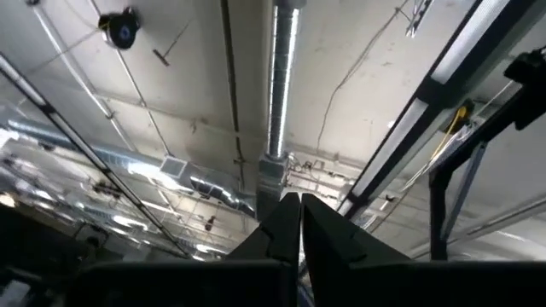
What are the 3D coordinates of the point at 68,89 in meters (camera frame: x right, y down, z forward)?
(-0.891, -0.285, 1.178)

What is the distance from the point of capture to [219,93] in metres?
0.97

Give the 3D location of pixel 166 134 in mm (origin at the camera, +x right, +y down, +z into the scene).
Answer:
(-493, -99, 1251)

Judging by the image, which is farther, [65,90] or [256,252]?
[65,90]

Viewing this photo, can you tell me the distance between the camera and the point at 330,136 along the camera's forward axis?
3.227 ft

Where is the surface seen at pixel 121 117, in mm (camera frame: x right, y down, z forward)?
(-694, -176, 1239)

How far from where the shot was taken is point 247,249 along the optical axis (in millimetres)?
64

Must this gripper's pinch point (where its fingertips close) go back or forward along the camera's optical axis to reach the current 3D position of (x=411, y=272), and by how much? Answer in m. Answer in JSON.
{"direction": "back", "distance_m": 0.074}

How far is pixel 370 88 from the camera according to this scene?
0.79 metres

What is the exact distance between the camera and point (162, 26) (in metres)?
0.82

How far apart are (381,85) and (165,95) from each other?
0.78 m

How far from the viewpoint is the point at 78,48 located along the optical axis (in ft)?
3.19

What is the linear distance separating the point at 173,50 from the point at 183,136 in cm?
44.4

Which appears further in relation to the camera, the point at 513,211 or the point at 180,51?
the point at 513,211

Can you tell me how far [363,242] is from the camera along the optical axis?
0.07 m

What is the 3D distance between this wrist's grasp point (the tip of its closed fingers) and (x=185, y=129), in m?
1.16

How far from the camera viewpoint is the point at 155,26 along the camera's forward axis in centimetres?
81.9

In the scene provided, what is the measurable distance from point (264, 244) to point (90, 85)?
4.402ft

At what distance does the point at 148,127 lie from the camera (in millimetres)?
1244

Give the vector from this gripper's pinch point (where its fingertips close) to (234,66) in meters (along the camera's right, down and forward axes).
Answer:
(-0.139, -0.301, 0.753)

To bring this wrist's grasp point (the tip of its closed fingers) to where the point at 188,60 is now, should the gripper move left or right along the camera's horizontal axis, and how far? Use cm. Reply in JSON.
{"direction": "left", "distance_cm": 29.4}

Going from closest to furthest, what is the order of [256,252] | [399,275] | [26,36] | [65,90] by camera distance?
[399,275] → [256,252] → [26,36] → [65,90]

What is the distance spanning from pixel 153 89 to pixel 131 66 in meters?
0.11

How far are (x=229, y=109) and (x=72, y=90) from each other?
28.71 inches

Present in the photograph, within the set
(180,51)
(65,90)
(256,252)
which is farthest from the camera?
(65,90)

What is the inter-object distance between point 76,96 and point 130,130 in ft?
0.83
